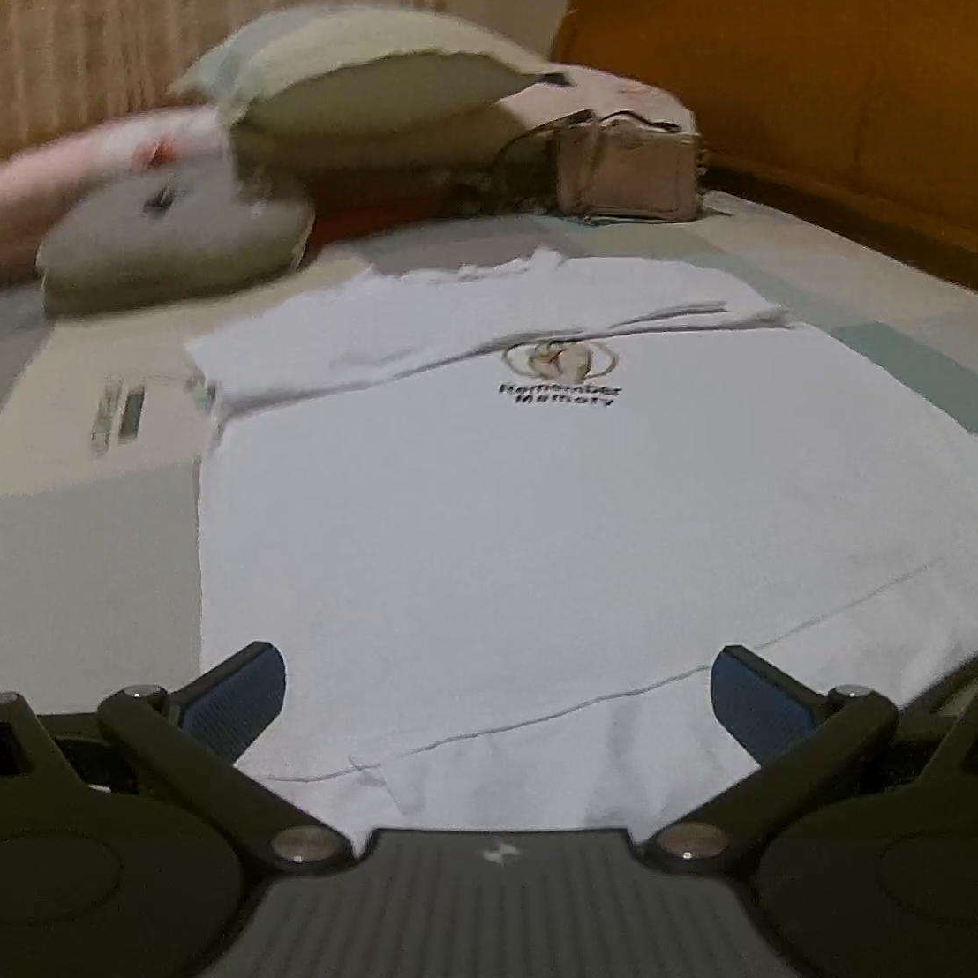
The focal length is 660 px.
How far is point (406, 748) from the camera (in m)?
0.203
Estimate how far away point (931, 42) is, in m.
0.633
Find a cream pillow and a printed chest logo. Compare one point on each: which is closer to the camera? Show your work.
Cream pillow: at (347, 68), depth ≈ 60.7 cm
Printed chest logo: at (562, 371), depth ≈ 42.7 cm
Compare the depths: 42.7 < 60.7
Answer: printed chest logo
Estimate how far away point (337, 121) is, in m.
0.695
